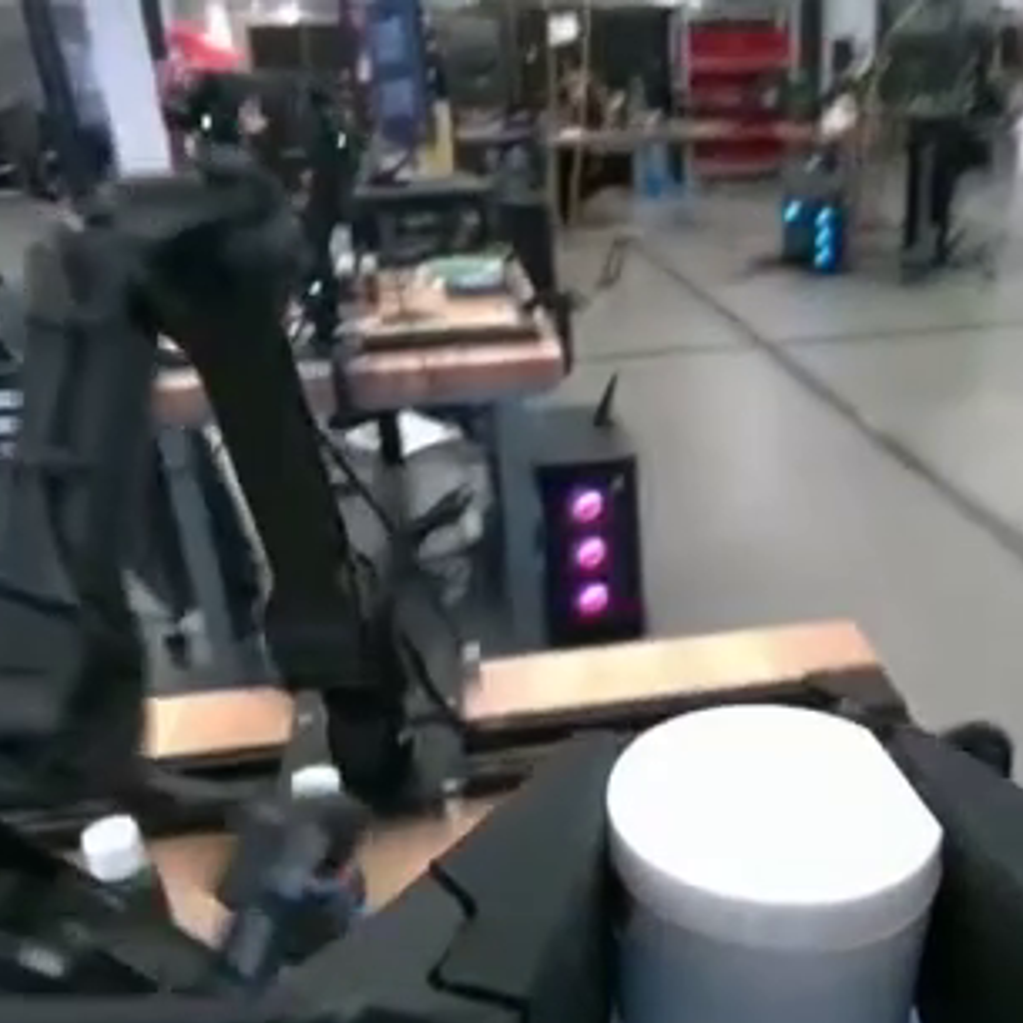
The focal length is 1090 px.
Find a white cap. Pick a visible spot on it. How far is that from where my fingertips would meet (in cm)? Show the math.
Where the fingertips would meet: at (768, 781), depth ≈ 10.9 cm
White cap: at (776, 836), depth ≈ 8.5 cm
Forward = object depth - fingertip depth = 8.5 - 10.9 = -2.4 cm
Right of the fingertips ≈ -0.2 cm
Down from the fingertips ≈ 0.0 cm
Straight-line distance = sqrt(forward^2 + right^2 + down^2) = sqrt((-2.4)^2 + (-0.2)^2 + 0.0^2) = 2.4 cm
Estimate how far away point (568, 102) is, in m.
5.907
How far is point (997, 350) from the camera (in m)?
5.063
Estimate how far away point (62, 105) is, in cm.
181.9
